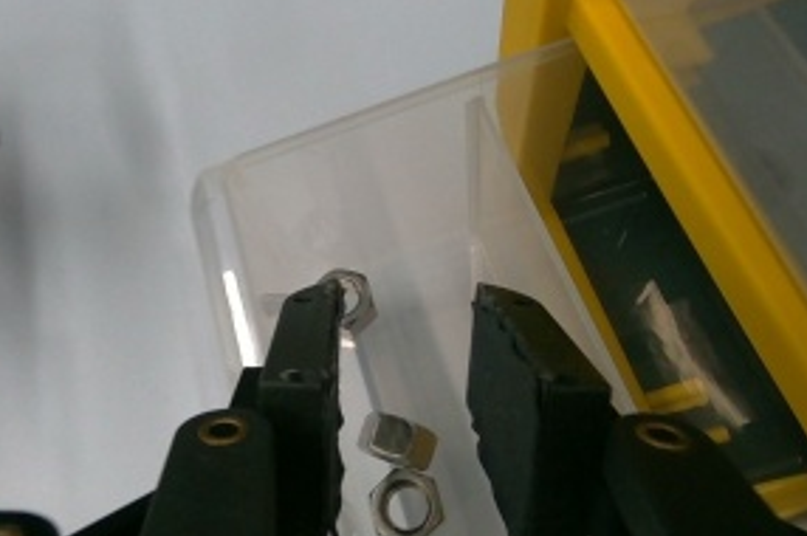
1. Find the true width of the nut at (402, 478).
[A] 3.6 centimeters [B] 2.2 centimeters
[B] 2.2 centimeters
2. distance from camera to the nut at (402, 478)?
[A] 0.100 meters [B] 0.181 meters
[B] 0.181 meters
